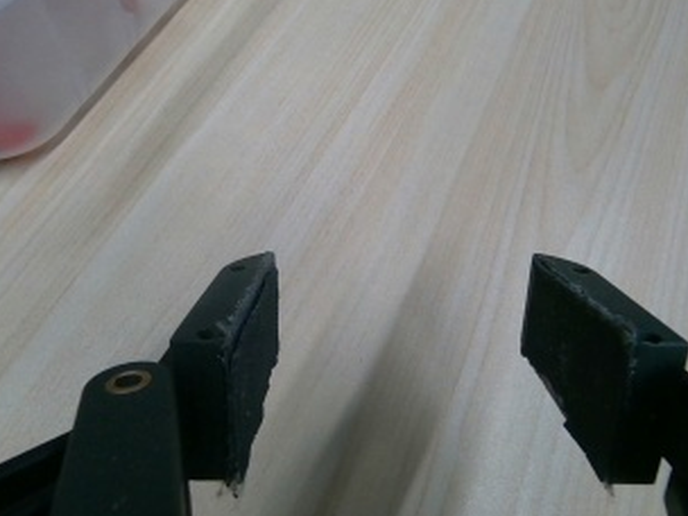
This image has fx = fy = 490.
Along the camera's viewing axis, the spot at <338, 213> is 15.2 centimeters out.
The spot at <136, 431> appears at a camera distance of 5.9 centimeters.
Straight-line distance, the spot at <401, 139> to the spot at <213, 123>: 6.2 centimeters.
